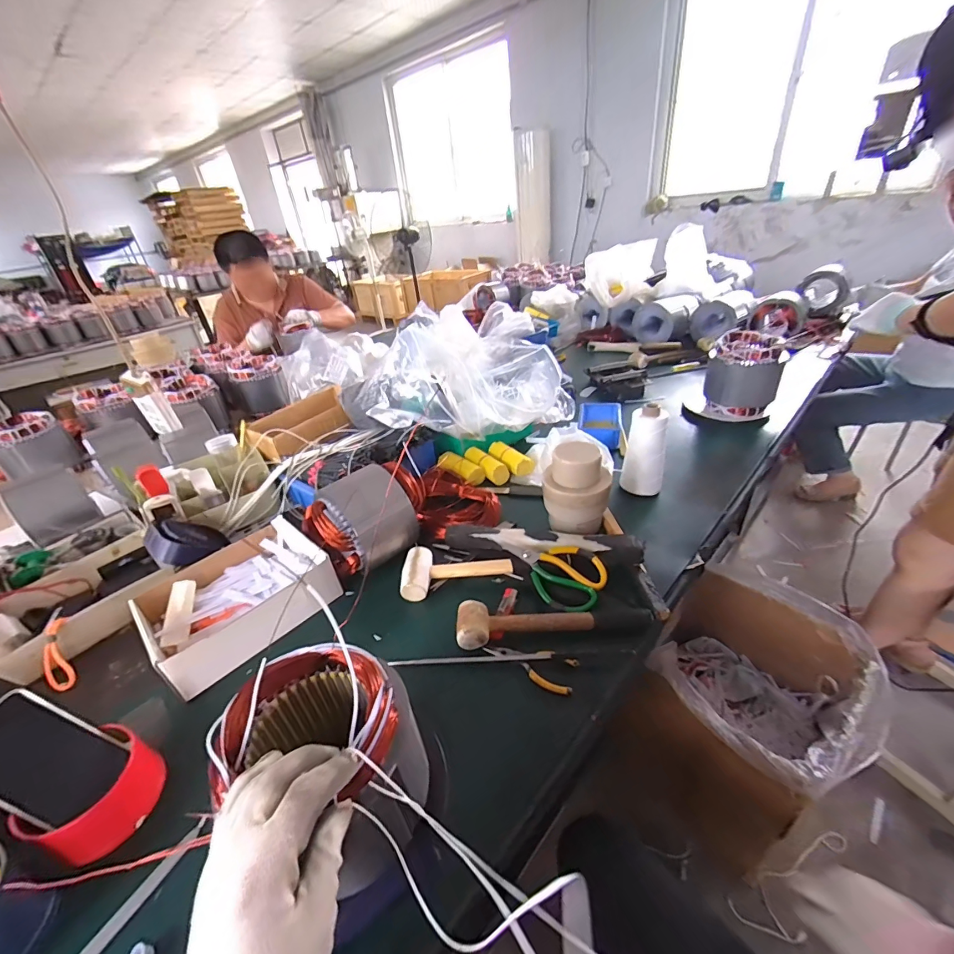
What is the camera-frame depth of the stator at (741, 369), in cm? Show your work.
Edges: (743, 329), (743, 420)
Actual span across the view ≈ 22.1 cm
Apparent span = 420 - 329 = 91 px
Focal length ≈ 420 px
Distance from the camera = focal length × actual span / apparent span = 420 × 22.1 / 91 = 102.0 cm
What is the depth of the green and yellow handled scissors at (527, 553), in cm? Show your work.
Edges: (477, 532), (609, 549)
Actual span across the view ≈ 20.6 cm
Apparent span = √((609 - 477)² + (549 - 532)²) = 133 px
Distance from the camera = focal length × actual span / apparent span = 420 × 20.6 / 133 = 65.1 cm
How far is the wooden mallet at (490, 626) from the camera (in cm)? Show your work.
Edges: (455, 636), (592, 614)
Actual span across the view ≈ 19.0 cm
Apparent span = √((592 - 455)² + (636 - 614)²) = 139 px
Distance from the camera = focal length × actual span / apparent span = 420 × 19.0 / 139 = 57.4 cm
